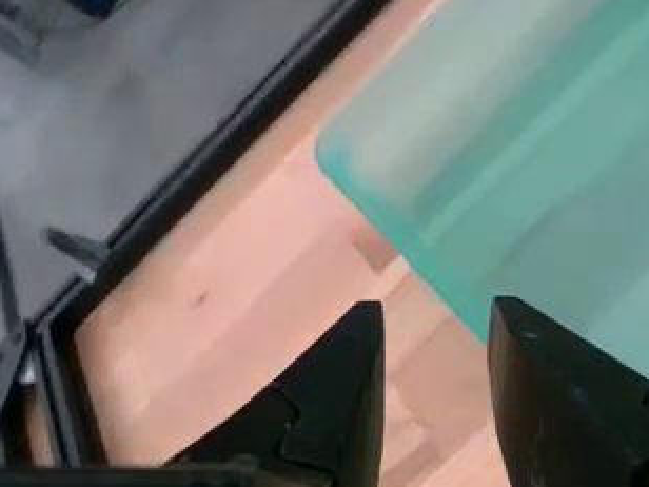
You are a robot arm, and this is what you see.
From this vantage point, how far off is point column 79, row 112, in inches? 100.2 in
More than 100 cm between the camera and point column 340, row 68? no
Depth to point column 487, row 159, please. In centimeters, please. 33.2 cm
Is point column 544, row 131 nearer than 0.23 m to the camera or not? no
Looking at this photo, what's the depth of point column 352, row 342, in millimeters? 87 mm
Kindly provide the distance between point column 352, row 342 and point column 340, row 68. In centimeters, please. 36.2 cm
